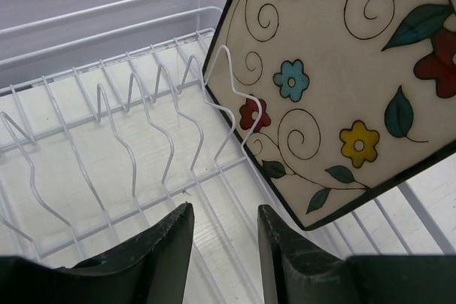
What's the approach-axis offset to the dish rack @ (119,138) from the fingertips? Report lengths in m. 0.140 meters
fingers to the cream floral plate @ (365,82) how far
Report lengths in m. 0.139 meters
To get my fingers lined up with the dish rack @ (119,138), which way and how far do I move sideways? Report lengths in m. 0.115 meters to the left
